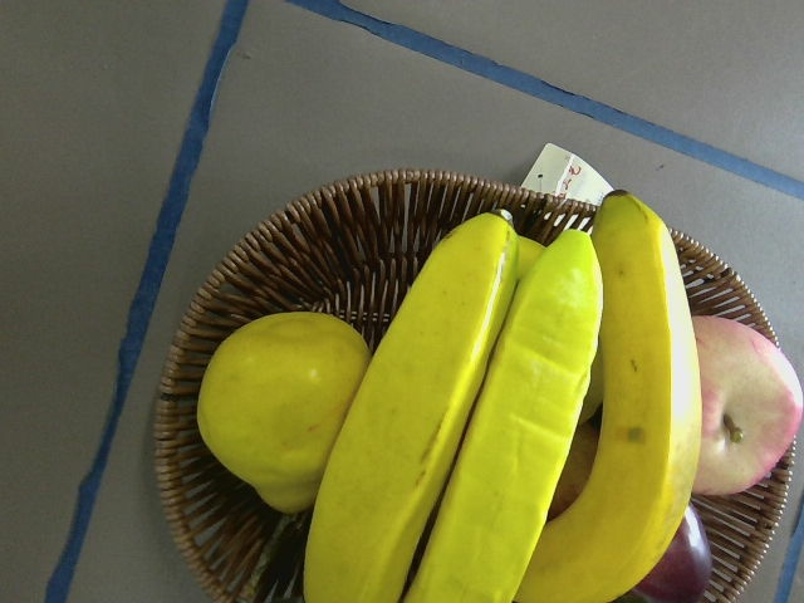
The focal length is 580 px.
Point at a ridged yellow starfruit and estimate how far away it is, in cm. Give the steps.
Location: (515, 416)
Edge pixels: (474, 411), (570, 445)
Size in pixels = √((570 − 474)² + (445 − 411)²) = 102 px
Actual size ≈ 3.6 cm
Distance = focal length × actual size ÷ size in pixels = 580 × 3.6 ÷ 102 = 20.5 cm
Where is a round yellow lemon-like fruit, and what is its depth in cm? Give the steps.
Location: (270, 403)
Edge pixels: (242, 478), (308, 313)
Size in pixels = √((308 − 242)² + (478 − 313)²) = 178 px
Actual size ≈ 6.9 cm
Distance = focal length × actual size ÷ size in pixels = 580 × 6.9 ÷ 178 = 22.5 cm
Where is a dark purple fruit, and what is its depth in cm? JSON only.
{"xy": [685, 573], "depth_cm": 26.7}
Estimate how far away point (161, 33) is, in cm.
27.3
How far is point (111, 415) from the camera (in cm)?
27.3
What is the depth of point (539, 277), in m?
0.210
